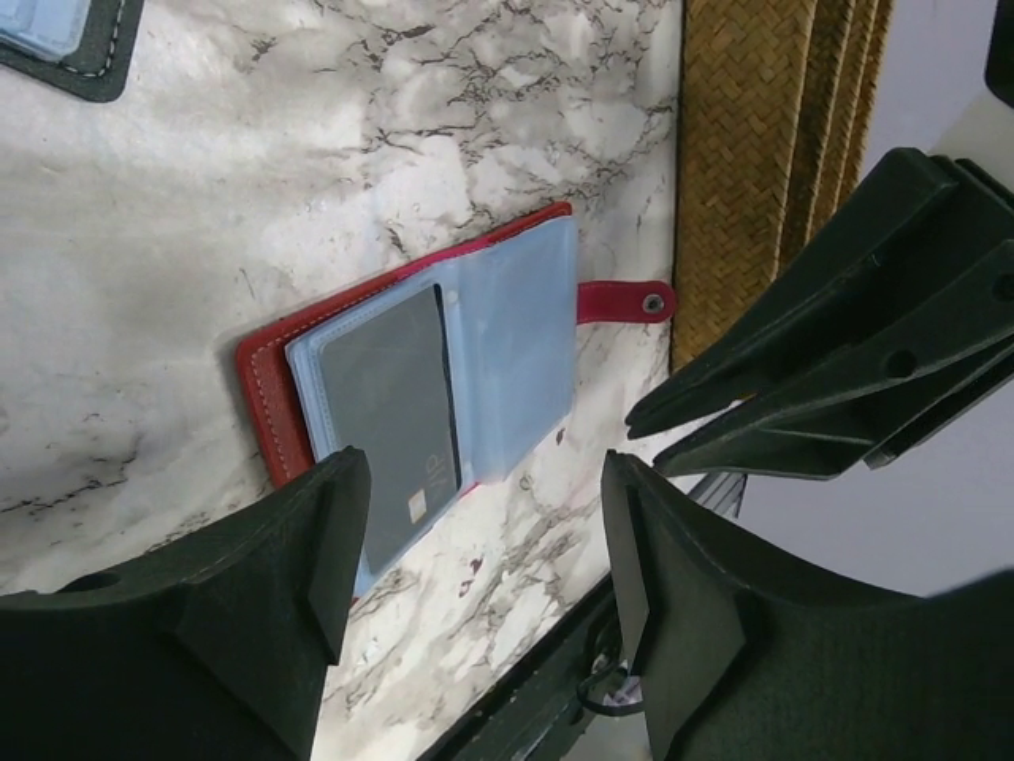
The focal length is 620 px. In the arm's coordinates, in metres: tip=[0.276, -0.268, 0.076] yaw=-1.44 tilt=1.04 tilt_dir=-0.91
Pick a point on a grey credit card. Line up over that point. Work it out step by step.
Grey credit card: at (385, 373)
Going straight down, the gripper lands at: (339, 413)
Gap right in the image ≈ 0.020 m
Gap up in the image ≈ 0.005 m
Image right, in the arm's axes = (cos(yaw), sin(yaw)) = (cos(-1.44), sin(-1.44)) = (0.130, -0.991)
Image up, in the arm's axes = (-sin(yaw), cos(yaw)) = (0.991, 0.130)
Move = gap right * image right + gap up * image up = 0.020 * (0.130, -0.991) + 0.005 * (0.991, 0.130) = (0.008, -0.019) m
Goal = tip + move = (0.276, -0.268) + (0.008, -0.019) = (0.284, -0.287) m
Length of the move = sqrt(0.008^2 + (-0.019)^2) = 0.021 m
Lined up before moving (within 0.02 m)? 0.021 >= 0.02, so no
